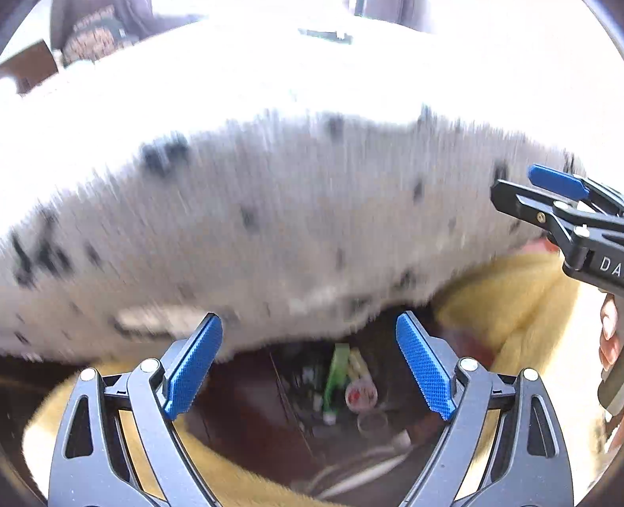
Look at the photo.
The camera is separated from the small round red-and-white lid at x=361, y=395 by 41.4 centimetres.
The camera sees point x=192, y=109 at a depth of 11.9 centimetres.
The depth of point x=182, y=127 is 11.2 centimetres.
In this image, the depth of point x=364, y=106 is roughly 13.0 centimetres.
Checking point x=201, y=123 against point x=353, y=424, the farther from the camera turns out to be point x=353, y=424.
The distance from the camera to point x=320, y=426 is 38.7 centimetres.
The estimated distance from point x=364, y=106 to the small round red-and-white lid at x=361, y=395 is 47.2 centimetres.
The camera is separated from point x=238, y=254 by 13.4 centimetres.
